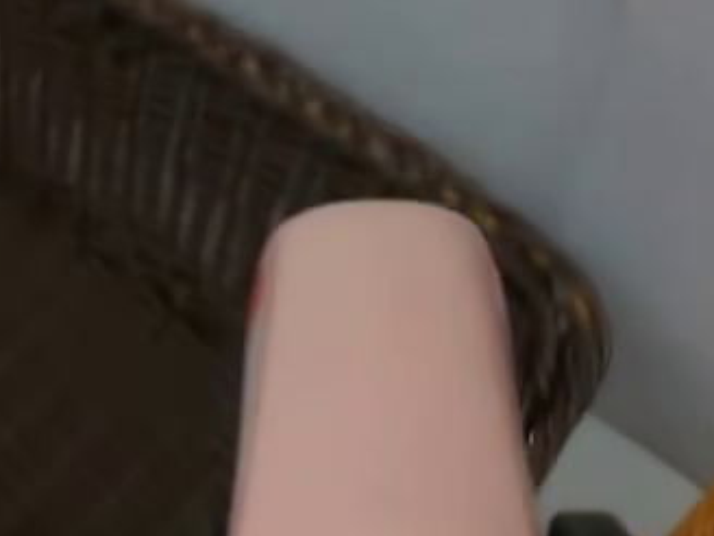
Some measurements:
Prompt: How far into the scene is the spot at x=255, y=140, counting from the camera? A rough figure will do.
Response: around 38 centimetres

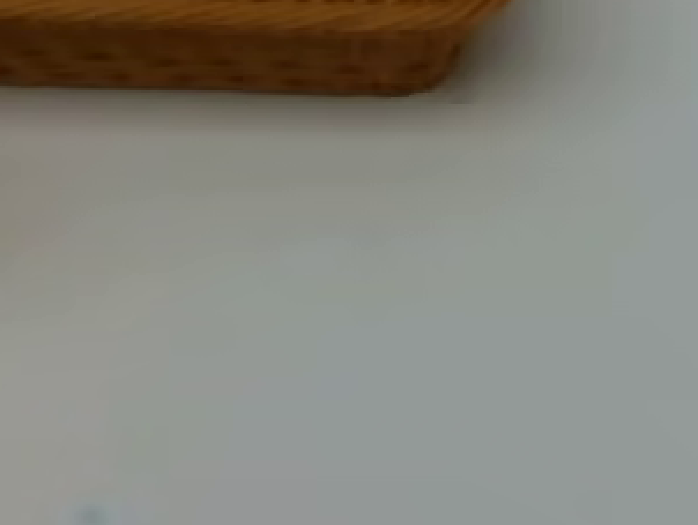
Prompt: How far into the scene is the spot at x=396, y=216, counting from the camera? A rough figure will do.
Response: around 52 centimetres

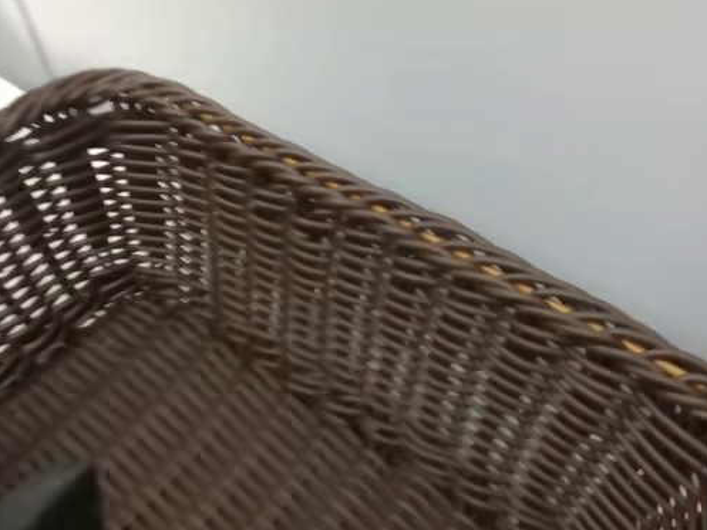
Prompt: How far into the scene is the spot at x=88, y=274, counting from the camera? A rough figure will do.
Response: around 37 centimetres

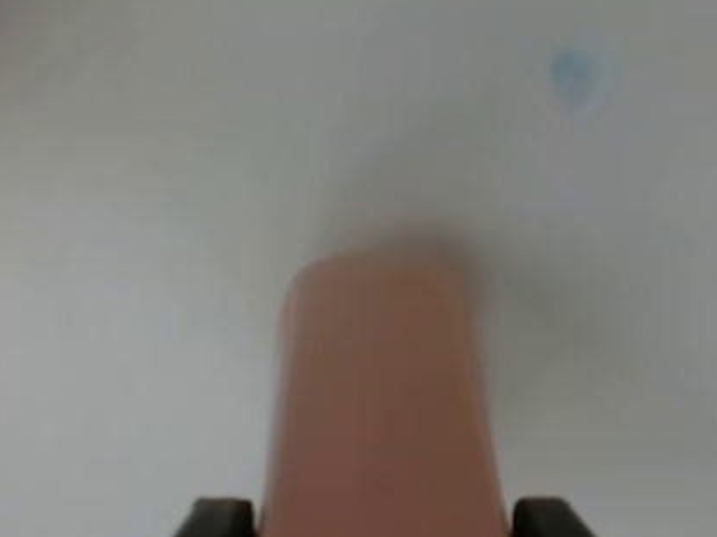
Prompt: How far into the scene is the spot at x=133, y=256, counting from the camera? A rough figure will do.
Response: around 18 centimetres

